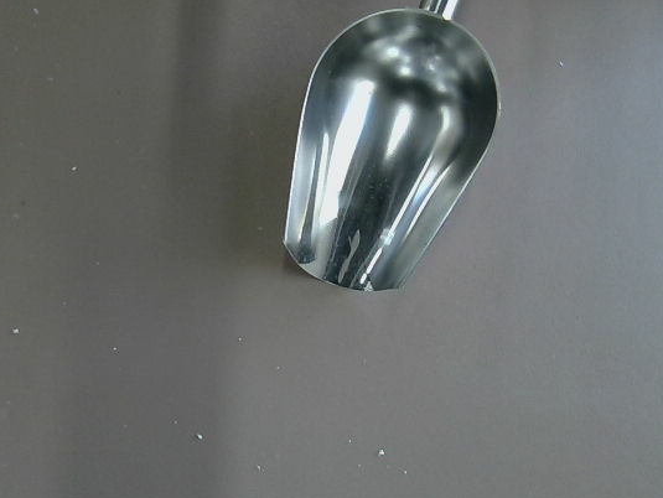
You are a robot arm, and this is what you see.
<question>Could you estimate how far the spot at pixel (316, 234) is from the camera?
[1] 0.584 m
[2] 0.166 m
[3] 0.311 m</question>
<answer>3</answer>
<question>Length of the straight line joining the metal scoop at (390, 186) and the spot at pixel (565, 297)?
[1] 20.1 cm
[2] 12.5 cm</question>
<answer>2</answer>
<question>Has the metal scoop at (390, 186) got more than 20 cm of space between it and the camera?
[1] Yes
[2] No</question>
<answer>1</answer>
